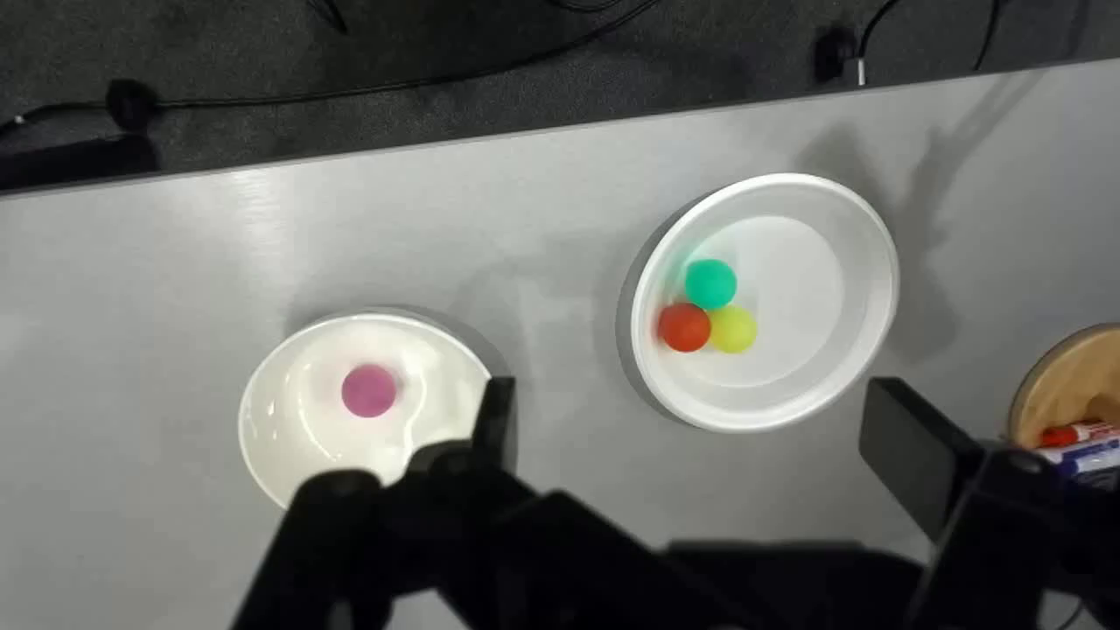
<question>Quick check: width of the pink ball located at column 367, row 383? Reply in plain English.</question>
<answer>The real width of the pink ball located at column 367, row 383 is roughly 3.8 cm.</answer>
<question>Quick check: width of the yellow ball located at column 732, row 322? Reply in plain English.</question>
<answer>The real width of the yellow ball located at column 732, row 322 is roughly 3.5 cm.</answer>
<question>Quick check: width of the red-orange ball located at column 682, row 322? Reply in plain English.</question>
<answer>The real width of the red-orange ball located at column 682, row 322 is roughly 4.0 cm.</answer>
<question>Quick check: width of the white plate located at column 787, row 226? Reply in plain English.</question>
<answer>The real width of the white plate located at column 787, row 226 is roughly 22.1 cm.</answer>
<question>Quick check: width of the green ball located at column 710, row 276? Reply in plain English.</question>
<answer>The real width of the green ball located at column 710, row 276 is roughly 3.8 cm.</answer>
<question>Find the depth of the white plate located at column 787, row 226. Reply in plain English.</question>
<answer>The distance between the lens and the white plate located at column 787, row 226 is 51.1 cm.</answer>
